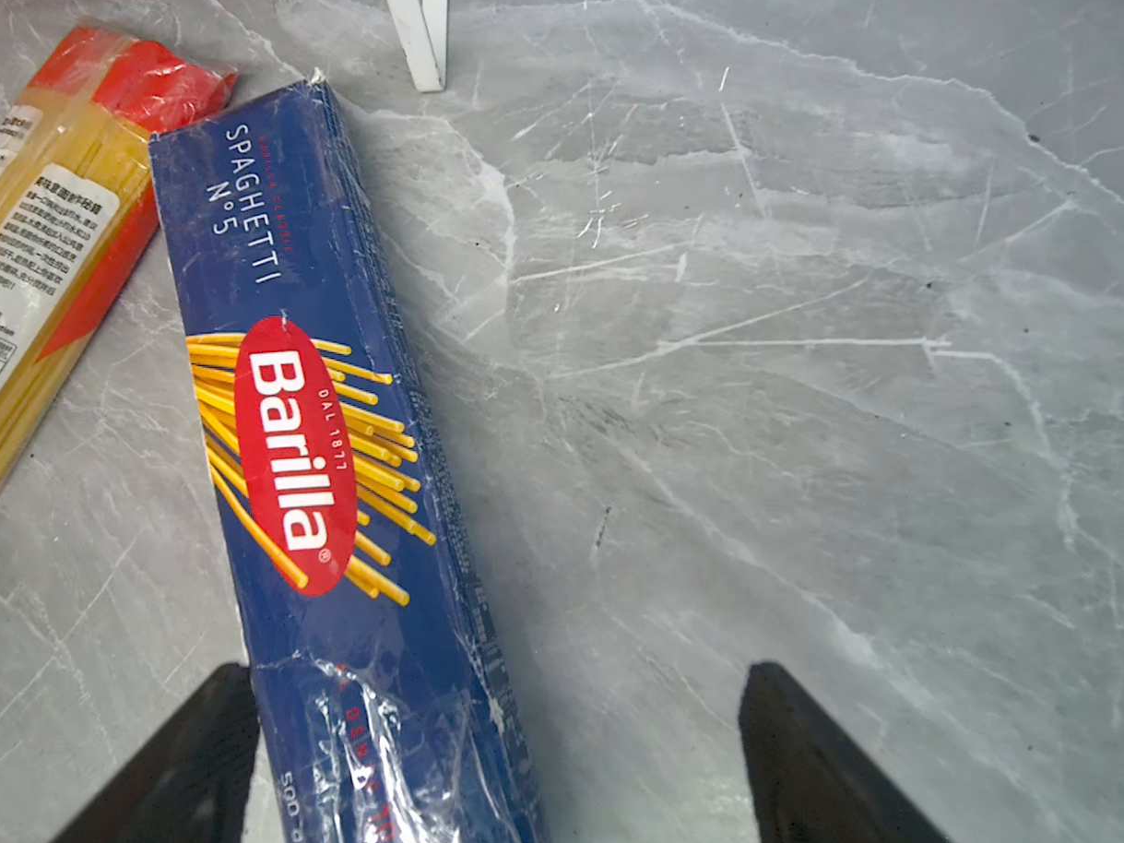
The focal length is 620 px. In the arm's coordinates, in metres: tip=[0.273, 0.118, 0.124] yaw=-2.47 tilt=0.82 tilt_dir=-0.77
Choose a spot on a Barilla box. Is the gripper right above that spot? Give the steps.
Barilla box: at (402, 775)
Going straight down, the gripper lands at: (548, 631)
Error right in the picture ≈ -0.035 m
Error up in the picture ≈ -0.028 m
Picture right, in the arm's axes = (cos(yaw), sin(yaw)) = (cos(-2.47), sin(-2.47)) = (-0.783, -0.622)
Picture up, in the arm's axes = (-sin(yaw), cos(yaw)) = (0.622, -0.783)
Move = error right * picture right + error up * picture up = -0.035 * (-0.783, -0.622) + (-0.028) * (0.622, -0.783) = (0.010, 0.044) m
New position = tip + move = (0.273, 0.118) + (0.010, 0.044) = (0.283, 0.162) m
Distance to move = sqrt(0.010^2 + 0.044^2) = 0.045 m
Lined up (within 0.02 m)? 0.045 >= 0.02, so no
